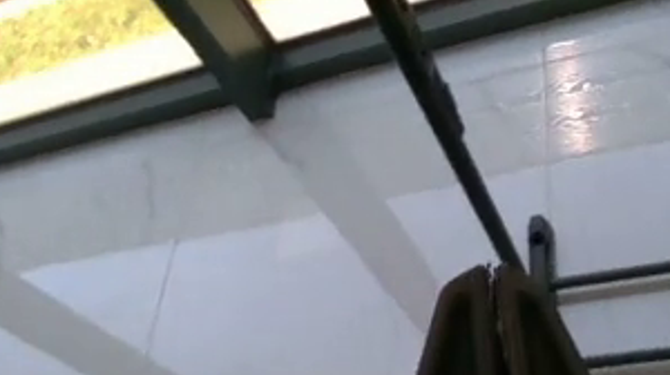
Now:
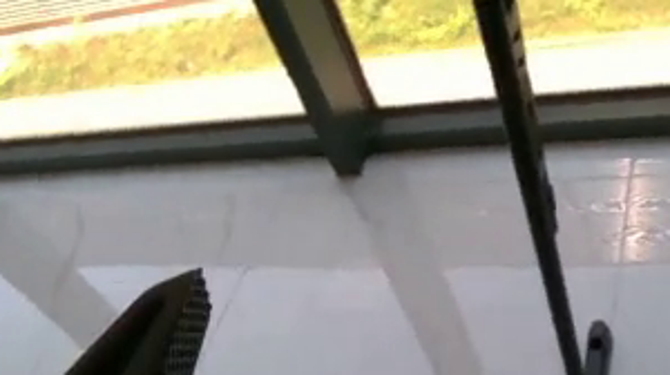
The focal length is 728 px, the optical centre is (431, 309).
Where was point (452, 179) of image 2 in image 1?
[367, 102]
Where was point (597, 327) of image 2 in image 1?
[535, 221]
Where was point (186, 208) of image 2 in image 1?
[105, 187]
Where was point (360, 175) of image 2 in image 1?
[273, 116]
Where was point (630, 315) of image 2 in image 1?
[566, 204]
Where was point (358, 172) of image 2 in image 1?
[270, 115]
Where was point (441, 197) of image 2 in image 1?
[359, 123]
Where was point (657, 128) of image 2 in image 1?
[564, 7]
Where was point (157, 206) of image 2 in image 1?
[75, 191]
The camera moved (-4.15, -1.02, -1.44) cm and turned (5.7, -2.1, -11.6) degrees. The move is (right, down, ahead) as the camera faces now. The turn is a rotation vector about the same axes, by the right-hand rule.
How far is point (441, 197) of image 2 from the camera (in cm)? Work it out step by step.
In image 1: (359, 123)
Lens distortion: small
With the camera's turn undone = (359, 123) rotated by (-5.7, 2.1, 11.6) degrees = (418, 191)
Parallax in x = 418 - 441 = -23 px
Pixels from centre = 418 - 431 = -13 px
Depth = (focal length × move right - pixels from centre × move ahead) / parallax = (728 × (-4.15) - (-13) × (-1.44)) / (-23) = (-3021.2 - 18.72) / (-23) = -3039.92 / (-23) = 132.2 cm
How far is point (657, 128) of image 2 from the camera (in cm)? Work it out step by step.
In image 1: (564, 7)
Lens distortion: small
With the camera's turn undone = (564, 7) rotated by (-5.7, 2.1, 11.6) degrees = (636, 120)
Parallax in x = 636 - 657 = -21 px
Pixels from centre = 636 - 431 = 205 px
Depth = (focal length × move right - pixels from centre × move ahead) / parallax = (728 × (-4.15) - 205 × (-1.44)) / (-21) = (-3021.2 - (-295.2)) / (-21) = -2726 / (-21) = 129.8 cm
